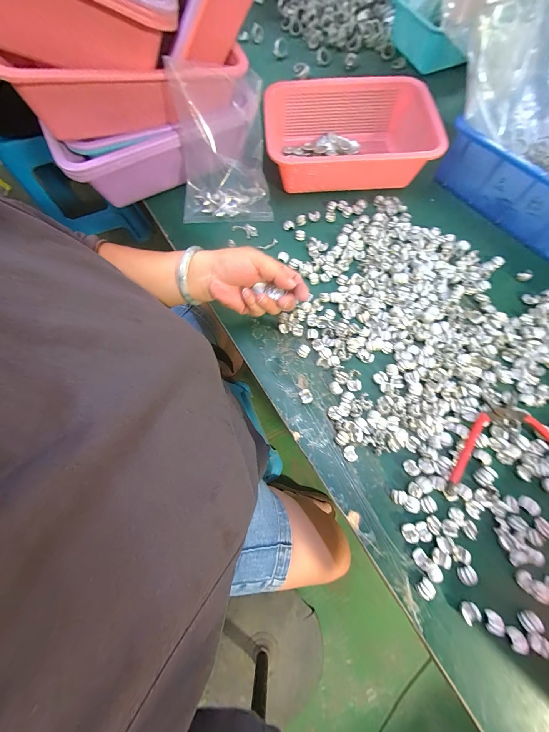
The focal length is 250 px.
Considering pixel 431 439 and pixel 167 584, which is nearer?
pixel 167 584

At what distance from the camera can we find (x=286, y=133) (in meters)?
0.48

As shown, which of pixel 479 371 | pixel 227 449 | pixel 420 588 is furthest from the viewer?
pixel 479 371

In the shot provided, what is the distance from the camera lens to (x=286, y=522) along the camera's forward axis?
45.8cm

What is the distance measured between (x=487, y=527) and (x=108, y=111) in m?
0.69

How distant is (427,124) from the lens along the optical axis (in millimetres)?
407

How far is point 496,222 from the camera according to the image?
413mm

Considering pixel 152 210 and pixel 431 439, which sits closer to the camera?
pixel 431 439

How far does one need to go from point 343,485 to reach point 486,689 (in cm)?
21.0

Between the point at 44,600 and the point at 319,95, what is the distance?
0.69 m

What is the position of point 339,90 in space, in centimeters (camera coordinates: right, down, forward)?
(11.0, -46.9, 43.3)

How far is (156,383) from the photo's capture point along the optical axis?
0.20m

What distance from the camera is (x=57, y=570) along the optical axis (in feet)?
0.40

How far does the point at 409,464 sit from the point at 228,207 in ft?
1.52

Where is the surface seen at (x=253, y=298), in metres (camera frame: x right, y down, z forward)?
(-0.024, -0.079, 0.297)

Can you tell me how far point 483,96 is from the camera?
0.37m

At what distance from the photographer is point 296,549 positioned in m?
0.44

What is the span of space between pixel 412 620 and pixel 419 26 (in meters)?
0.95

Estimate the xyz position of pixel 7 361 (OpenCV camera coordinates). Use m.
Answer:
(-0.150, -0.002, 0.143)

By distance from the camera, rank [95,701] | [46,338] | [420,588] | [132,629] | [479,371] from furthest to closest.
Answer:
[479,371]
[420,588]
[46,338]
[132,629]
[95,701]

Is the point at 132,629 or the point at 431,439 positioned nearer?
the point at 132,629

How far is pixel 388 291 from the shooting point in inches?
14.59

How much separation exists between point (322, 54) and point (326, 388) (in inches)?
29.30
